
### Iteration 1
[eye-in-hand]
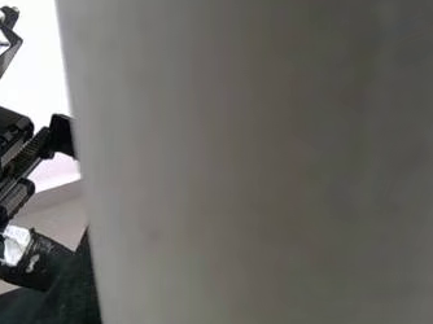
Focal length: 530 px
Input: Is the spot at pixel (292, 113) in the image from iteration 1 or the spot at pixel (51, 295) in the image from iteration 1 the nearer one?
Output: The spot at pixel (292, 113) in the image from iteration 1

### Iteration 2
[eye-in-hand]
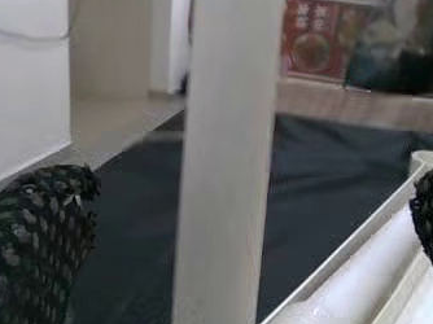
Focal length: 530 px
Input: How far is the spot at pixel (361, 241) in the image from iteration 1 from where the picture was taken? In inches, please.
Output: 1.9 inches
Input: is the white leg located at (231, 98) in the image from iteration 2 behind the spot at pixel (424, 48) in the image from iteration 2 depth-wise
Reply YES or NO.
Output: NO
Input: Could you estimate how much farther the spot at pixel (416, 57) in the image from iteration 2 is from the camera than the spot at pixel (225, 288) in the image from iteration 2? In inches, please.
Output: 35.7 inches
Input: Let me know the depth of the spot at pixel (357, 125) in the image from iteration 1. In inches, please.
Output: 1.7 inches
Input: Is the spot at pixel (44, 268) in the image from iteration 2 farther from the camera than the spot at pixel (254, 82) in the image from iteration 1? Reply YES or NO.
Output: YES
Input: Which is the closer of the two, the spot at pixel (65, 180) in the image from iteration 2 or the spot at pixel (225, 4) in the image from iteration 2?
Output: The spot at pixel (65, 180) in the image from iteration 2
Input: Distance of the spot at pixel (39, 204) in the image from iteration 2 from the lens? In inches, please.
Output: 3.2 inches
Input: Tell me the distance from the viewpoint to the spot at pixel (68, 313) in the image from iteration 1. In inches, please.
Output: 2.7 inches
